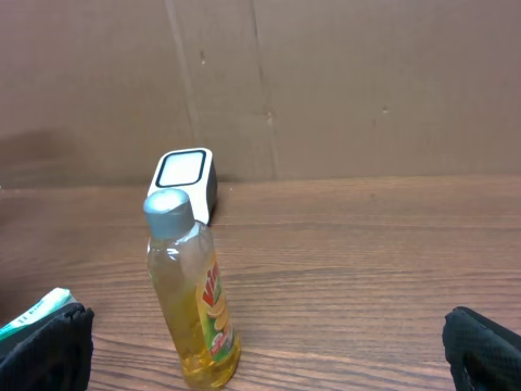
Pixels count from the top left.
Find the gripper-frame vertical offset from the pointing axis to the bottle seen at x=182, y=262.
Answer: down 2.8 inches
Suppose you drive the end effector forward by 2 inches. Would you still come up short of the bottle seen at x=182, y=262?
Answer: yes
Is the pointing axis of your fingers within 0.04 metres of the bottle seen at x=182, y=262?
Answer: no
